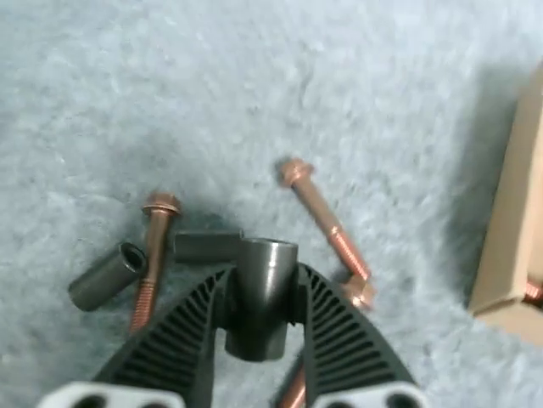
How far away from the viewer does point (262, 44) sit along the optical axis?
26.3cm

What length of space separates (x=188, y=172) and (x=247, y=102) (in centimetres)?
6.0

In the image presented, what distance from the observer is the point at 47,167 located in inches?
8.65

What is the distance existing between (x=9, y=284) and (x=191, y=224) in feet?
0.30

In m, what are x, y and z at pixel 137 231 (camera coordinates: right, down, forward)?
(-0.077, 0.014, 0.204)

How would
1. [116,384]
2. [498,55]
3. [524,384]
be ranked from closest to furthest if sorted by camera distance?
1. [116,384]
2. [524,384]
3. [498,55]

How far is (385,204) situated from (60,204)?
179 millimetres

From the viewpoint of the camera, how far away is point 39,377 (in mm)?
173

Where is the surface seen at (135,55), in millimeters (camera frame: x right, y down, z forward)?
(-97, -99, 257)

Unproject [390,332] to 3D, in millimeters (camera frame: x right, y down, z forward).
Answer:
(53, 61, 184)

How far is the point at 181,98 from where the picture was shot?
0.24m

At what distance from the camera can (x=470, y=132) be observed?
9.24 inches

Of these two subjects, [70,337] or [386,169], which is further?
[386,169]

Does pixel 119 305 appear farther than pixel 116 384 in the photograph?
Yes

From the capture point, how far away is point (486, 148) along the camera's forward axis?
230mm

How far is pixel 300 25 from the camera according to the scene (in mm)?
271

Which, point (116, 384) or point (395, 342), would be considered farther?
point (395, 342)

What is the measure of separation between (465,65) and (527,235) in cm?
14.2

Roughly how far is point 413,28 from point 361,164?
0.12 meters

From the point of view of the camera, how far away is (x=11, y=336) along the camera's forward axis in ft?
0.59

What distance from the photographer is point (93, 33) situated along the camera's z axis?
0.870 feet

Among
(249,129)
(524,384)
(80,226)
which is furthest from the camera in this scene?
(249,129)
